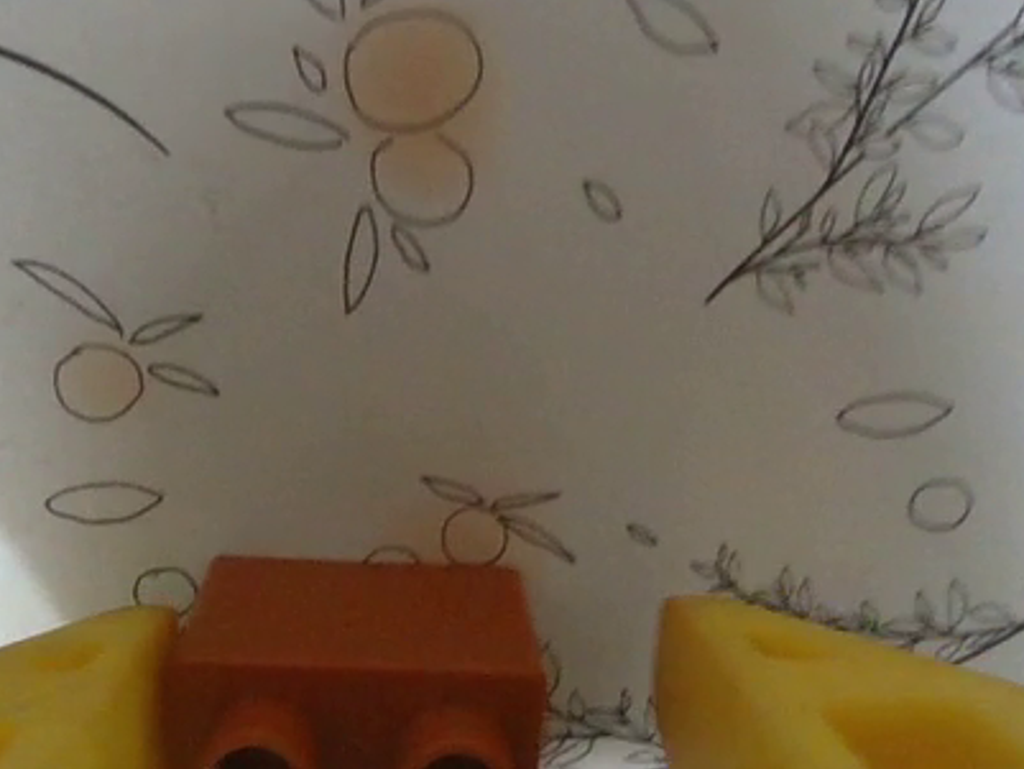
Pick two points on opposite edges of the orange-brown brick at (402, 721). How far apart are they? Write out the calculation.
Real size ≈ 3.2 cm
Opposite edges: (162, 721), (542, 721)
Size in the image = 542 − 162 = 380 px
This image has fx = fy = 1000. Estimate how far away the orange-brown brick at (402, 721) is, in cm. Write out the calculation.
Distance from the camera = focal length × real size / size in the image = 1000 × 3.2 / 380 = 8.4 cm
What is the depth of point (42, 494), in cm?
9.8
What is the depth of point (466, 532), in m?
0.100
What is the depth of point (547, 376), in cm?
9.7
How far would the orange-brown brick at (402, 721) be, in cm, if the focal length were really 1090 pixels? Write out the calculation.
Distance from the camera = focal length × real size / size in the image = 1090 × 3.2 / 380 = 9.2 cm
